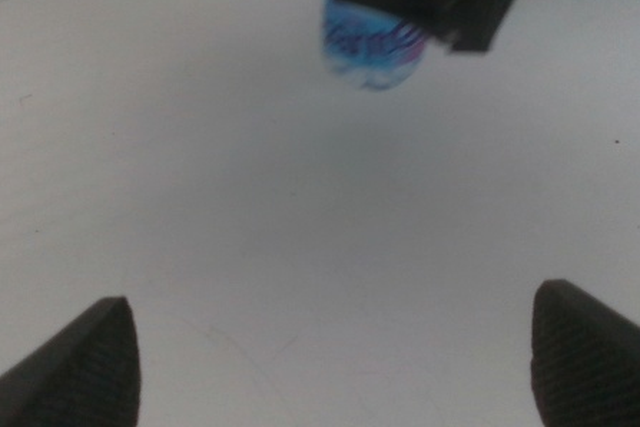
**Question:** how much further forward from the fingertips to the bottle @ (362,48)
[centimeters] Number only.
**Answer:** 23.6

**Question:** Identify whether the bottle @ (362,48) is left or right of the gripper in the image.
**Answer:** right

**Question:** In the gripper's own coordinates, how far up or down is the bottle @ (362,48) from its approach axis? [centimeters] Number only. Count down as positive.
**Answer:** -1.1

